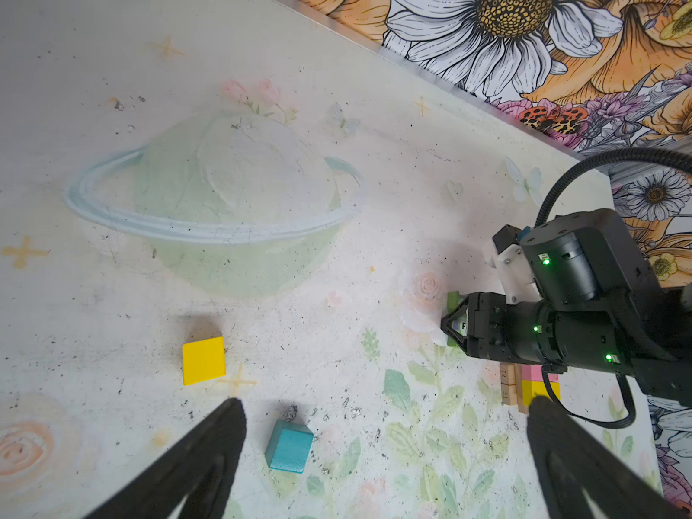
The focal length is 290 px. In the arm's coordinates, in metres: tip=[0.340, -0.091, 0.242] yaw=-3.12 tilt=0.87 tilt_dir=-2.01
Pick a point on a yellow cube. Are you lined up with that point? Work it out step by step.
Yellow cube: pixel (203, 360)
Spot straight below the gripper: (276, 367)
Error right in the image ≈ -0.062 m
Error up in the image ≈ 0.008 m
Image right, in the arm's axes = (cos(yaw), sin(yaw)) = (cos(-3.12), sin(-3.12)) = (-1.000, -0.022)
Image up, in the arm's axes = (-sin(yaw), cos(yaw)) = (0.022, -1.000)
Move = error right × image right + error up × image up = -0.062 × (-1.000, -0.022) + 0.008 × (0.022, -1.000) = (0.062, -0.007) m
Goal = tip + move = (0.340, -0.091) + (0.062, -0.007) = (0.402, -0.098) m
Distance to move = √(0.062² + (-0.007)²) = 0.062 m
Lined up (within 0.02 m)? 0.062 ≥ 0.02, so no
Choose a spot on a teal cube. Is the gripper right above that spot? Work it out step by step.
Teal cube: pixel (289, 446)
Spot straight below the gripper: (276, 367)
Error right in the image ≈ 0.013 m
Error up in the image ≈ -0.060 m
Image right, in the arm's axes = (cos(yaw), sin(yaw)) = (cos(-3.12), sin(-3.12)) = (-1.000, -0.022)
Image up, in the arm's axes = (-sin(yaw), cos(yaw)) = (0.022, -1.000)
Move = error right × image right + error up × image up = 0.013 × (-1.000, -0.022) + (-0.060) × (0.022, -1.000) = (-0.014, 0.060) m
Goal = tip + move = (0.340, -0.091) + (-0.014, 0.060) = (0.326, -0.031) m
Distance to move = √((-0.014)² + 0.060²) = 0.062 m
Lined up (within 0.02 m)? 0.062 ≥ 0.02, so no
